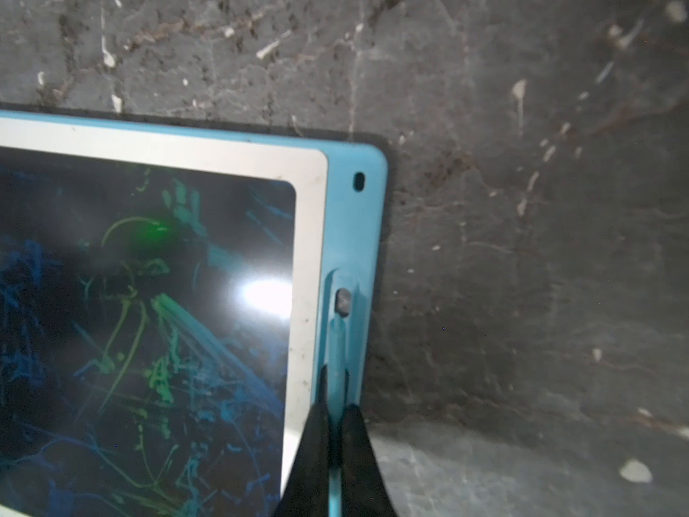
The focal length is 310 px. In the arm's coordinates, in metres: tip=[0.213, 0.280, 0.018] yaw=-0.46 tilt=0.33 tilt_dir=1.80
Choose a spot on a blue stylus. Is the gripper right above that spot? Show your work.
Blue stylus: at (338, 348)
Where the gripper would land: (351, 401)
Offset right in the image: about -0.002 m
Offset up in the image: about 0.022 m
Image right, in the arm's axes = (cos(yaw), sin(yaw)) = (cos(-0.46), sin(-0.46)) = (0.896, -0.444)
Image up, in the arm's axes = (-sin(yaw), cos(yaw)) = (0.444, 0.896)
Move = offset right * image right + offset up * image up = -0.002 * (0.896, -0.444) + 0.022 * (0.444, 0.896) = (0.008, 0.021) m
Target = tip + move = (0.213, 0.280) + (0.008, 0.021) = (0.221, 0.301) m
Distance to move = sqrt(0.008^2 + 0.021^2) = 0.022 m
Lined up (within 0.02 m)? 0.022 >= 0.02, so no
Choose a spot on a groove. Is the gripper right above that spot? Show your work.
Groove: at (347, 282)
Where the gripper would land: (351, 401)
Offset right in the image: about -0.001 m
Offset up in the image: about 0.040 m
Image right, in the arm's axes = (cos(yaw), sin(yaw)) = (cos(-0.46), sin(-0.46)) = (0.896, -0.444)
Image up, in the arm's axes = (-sin(yaw), cos(yaw)) = (0.444, 0.896)
Move = offset right * image right + offset up * image up = -0.001 * (0.896, -0.444) + 0.040 * (0.444, 0.896) = (0.017, 0.036) m
Target = tip + move = (0.213, 0.280) + (0.017, 0.036) = (0.230, 0.316) m
Distance to move = sqrt(0.017^2 + 0.036^2) = 0.040 m
Lined up (within 0.02 m)? 0.040 >= 0.02, so no
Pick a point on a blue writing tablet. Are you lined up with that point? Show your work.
Blue writing tablet: at (367, 233)
Where the gripper would land: (351, 401)
Offset right in the image: about 0.005 m
Offset up in the image: about 0.054 m
Image right, in the arm's axes = (cos(yaw), sin(yaw)) = (cos(-0.46), sin(-0.46)) = (0.896, -0.444)
Image up, in the arm's axes = (-sin(yaw), cos(yaw)) = (0.444, 0.896)
Move = offset right * image right + offset up * image up = 0.005 * (0.896, -0.444) + 0.054 * (0.444, 0.896) = (0.028, 0.046) m
Target = tip + move = (0.213, 0.280) + (0.028, 0.046) = (0.241, 0.326) m
Distance to move = sqrt(0.028^2 + 0.046^2) = 0.054 m
Lined up (within 0.02 m)? 0.054 >= 0.02, so no
